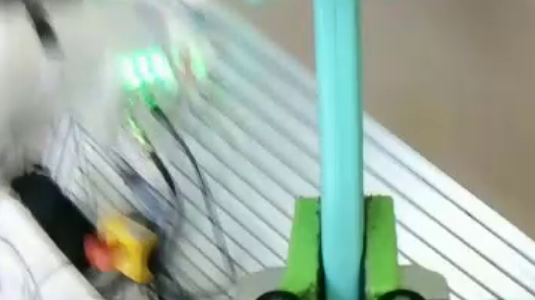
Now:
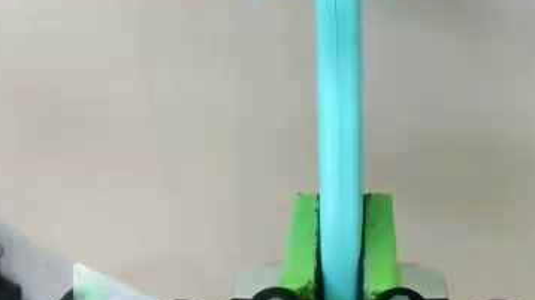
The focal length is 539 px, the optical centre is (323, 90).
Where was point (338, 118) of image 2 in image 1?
moved
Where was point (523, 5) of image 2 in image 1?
out of view
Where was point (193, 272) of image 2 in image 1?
out of view
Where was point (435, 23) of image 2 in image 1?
out of view
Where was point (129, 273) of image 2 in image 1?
out of view
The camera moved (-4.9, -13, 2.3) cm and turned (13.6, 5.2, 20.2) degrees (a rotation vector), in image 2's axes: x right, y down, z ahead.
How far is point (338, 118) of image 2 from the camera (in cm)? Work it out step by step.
Match in image 1: it moved, so can't triangulate
Depth ≈ 11.0 cm
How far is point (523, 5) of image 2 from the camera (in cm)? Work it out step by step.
Match in image 1: out of view, so can't triangulate
Depth ≈ 35.5 cm
